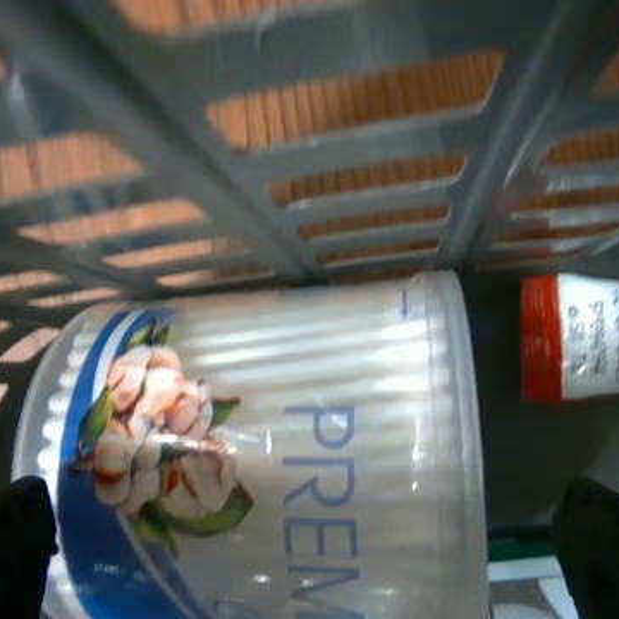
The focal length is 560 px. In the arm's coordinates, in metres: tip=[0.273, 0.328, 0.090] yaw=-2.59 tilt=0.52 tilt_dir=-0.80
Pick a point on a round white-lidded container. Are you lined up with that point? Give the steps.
Round white-lidded container: at (251, 439)
Going straight down, the gripper lands at: (298, 508)
Gap right in the picture: about -0.007 m
Gap up in the picture: about 0.013 m
Picture right, in the arm's axes = (cos(yaw), sin(yaw)) = (cos(-2.59), sin(-2.59)) = (-0.852, -0.524)
Picture up, in the arm's axes = (-sin(yaw), cos(yaw)) = (0.524, -0.852)
Move = gap right * picture right + gap up * picture up = -0.007 * (-0.852, -0.524) + 0.013 * (0.524, -0.852) = (0.013, -0.007) m
Target = tip + move = (0.273, 0.328) + (0.013, -0.007) = (0.286, 0.321) m
Distance to move = sqrt(0.013^2 + (-0.007)^2) = 0.015 m
Lined up (within 0.02 m)? 0.015 < 0.02, so yes
